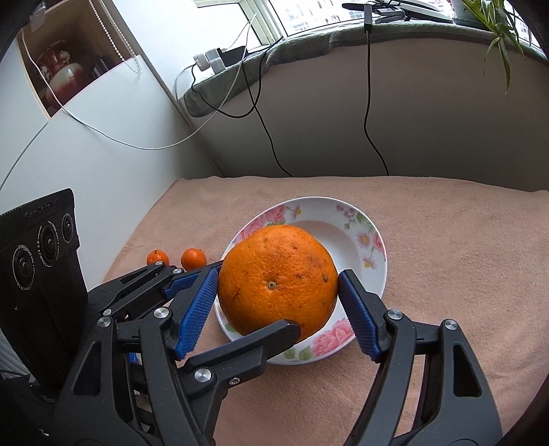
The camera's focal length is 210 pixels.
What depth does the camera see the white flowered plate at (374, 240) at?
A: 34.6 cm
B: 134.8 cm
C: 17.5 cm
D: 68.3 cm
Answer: C
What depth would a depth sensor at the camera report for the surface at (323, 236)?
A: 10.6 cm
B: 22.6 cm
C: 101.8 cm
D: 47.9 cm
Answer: B
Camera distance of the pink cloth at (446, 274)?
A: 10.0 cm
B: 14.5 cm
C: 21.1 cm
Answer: B
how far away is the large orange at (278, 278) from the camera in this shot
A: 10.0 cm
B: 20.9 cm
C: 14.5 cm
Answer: A
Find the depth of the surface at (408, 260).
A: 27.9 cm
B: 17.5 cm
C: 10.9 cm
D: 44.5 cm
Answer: B
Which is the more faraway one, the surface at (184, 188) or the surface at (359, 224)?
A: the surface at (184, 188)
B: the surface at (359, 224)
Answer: A
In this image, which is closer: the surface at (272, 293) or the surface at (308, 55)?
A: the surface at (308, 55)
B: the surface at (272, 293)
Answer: B
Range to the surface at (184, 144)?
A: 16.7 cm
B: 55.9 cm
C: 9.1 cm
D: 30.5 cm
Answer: B
